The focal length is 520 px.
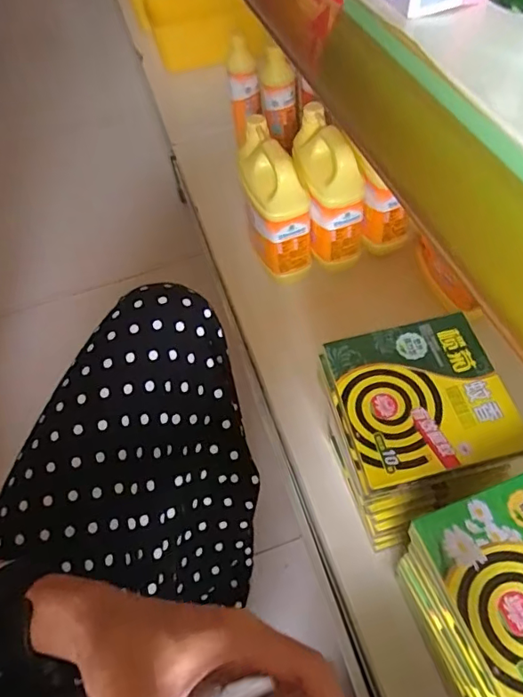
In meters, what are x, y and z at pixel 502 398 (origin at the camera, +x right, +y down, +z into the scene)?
(0.204, 0.042, 0.433)

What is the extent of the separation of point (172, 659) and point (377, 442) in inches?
9.35

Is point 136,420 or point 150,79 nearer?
point 136,420

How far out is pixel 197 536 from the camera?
0.48 meters

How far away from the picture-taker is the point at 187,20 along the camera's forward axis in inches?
47.99

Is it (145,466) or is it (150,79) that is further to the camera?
(150,79)

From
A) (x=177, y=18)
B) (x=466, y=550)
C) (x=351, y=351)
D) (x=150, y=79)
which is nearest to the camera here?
(x=466, y=550)

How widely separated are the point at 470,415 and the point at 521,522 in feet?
0.32

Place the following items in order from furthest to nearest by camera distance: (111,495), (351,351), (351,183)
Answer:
(351,183) → (351,351) → (111,495)

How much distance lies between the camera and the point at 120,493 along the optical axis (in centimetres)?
42.1

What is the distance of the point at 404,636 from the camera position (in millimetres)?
586

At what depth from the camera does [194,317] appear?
0.46m

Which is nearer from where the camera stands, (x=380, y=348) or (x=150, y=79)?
(x=380, y=348)

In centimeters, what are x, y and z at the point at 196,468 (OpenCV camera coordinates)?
(-5.7, 10.5, 46.1)

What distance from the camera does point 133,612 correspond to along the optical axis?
10.42 inches

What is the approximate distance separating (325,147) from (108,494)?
0.51m

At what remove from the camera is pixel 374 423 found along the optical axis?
435 millimetres

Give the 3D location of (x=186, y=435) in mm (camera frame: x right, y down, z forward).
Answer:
(-64, 74, 447)

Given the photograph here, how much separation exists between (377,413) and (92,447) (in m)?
0.24

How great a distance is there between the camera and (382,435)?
427 millimetres

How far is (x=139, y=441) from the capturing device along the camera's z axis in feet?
1.40

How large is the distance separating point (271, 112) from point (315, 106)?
18.0 cm

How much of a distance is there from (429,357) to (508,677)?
23.9 centimetres
